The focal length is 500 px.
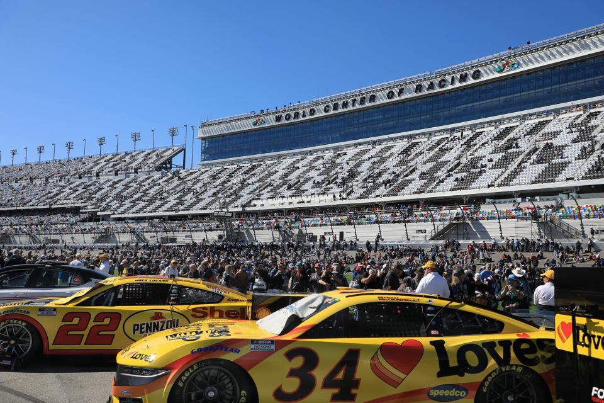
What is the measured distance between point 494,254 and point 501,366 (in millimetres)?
26921

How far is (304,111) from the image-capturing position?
7325cm

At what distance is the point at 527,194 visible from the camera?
41.1 m

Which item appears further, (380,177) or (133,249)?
(380,177)

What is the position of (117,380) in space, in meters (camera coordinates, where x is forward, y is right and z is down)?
(4.52, -1.67, 1.62)

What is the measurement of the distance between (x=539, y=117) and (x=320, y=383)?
54.0 m

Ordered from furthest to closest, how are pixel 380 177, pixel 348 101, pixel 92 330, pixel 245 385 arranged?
pixel 348 101
pixel 380 177
pixel 92 330
pixel 245 385

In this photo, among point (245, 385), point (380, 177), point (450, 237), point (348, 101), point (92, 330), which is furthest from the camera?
point (348, 101)

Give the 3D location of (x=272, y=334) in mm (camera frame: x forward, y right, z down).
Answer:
(4781, -281, 1272)

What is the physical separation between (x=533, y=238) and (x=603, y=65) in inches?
1082

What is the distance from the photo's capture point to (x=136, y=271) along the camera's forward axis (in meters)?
15.8

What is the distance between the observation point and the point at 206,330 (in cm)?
487

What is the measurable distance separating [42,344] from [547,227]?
32217mm

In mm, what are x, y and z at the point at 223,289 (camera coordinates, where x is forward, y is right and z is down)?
(7430, -1179, 1310)

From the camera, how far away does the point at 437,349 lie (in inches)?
183

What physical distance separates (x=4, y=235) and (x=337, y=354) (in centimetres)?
6560

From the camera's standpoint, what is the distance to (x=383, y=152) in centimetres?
5978

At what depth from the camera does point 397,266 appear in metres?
9.85

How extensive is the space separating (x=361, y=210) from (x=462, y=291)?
4006 cm

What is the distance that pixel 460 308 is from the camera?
16.1 ft

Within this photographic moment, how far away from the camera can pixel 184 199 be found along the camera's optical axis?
6391 centimetres

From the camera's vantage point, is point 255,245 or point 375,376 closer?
point 375,376

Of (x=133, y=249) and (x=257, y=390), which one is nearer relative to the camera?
(x=257, y=390)
